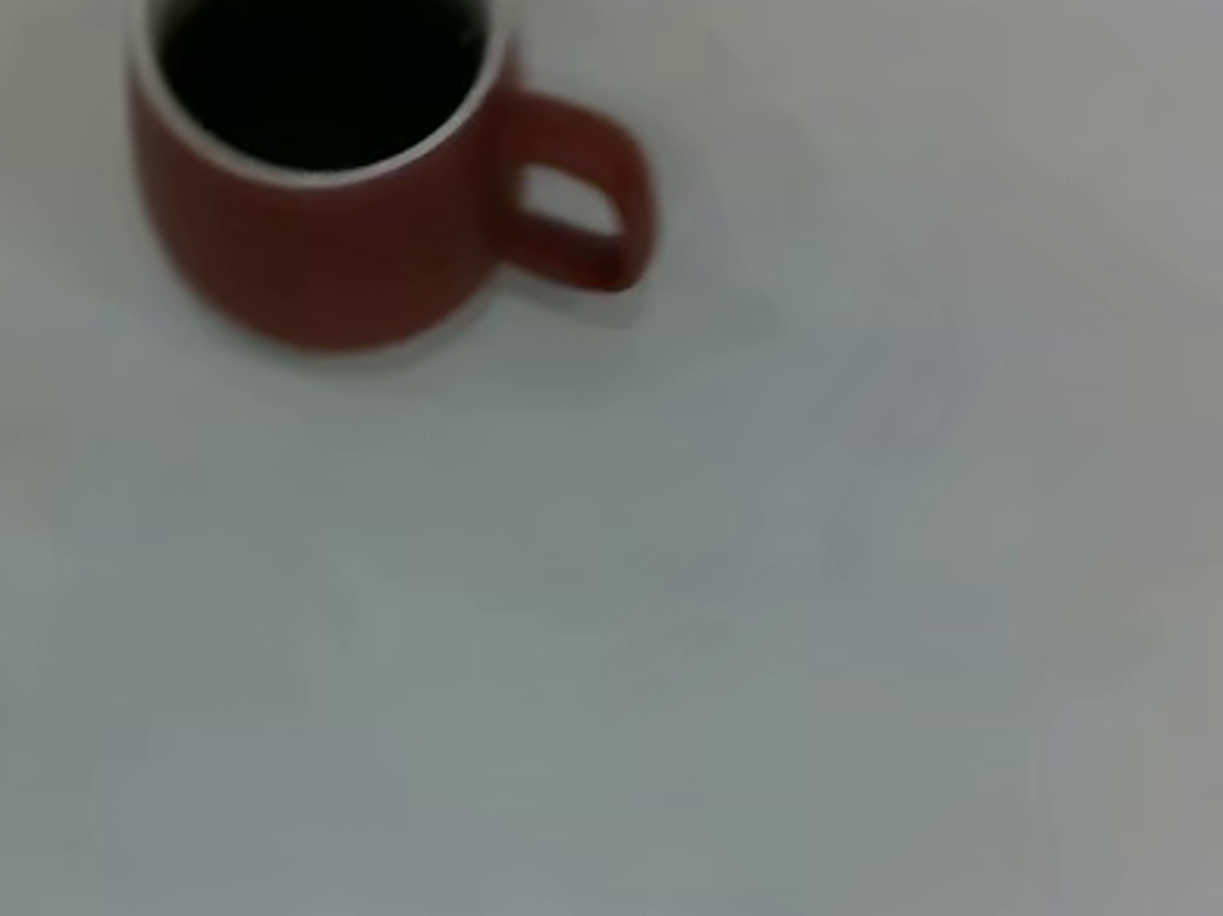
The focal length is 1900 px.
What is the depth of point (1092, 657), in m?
0.479
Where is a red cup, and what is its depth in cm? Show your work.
Pixel: (352, 258)
Edge pixels: (136, 139), (635, 139)
Size in pixels = 635 - 136 = 499 px
Actual size ≈ 11.5 cm
Depth = focal length · actual size / size in pixels = 1900 · 11.5 / 499 = 43.8 cm
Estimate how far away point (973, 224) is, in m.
0.505
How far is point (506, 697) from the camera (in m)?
0.473
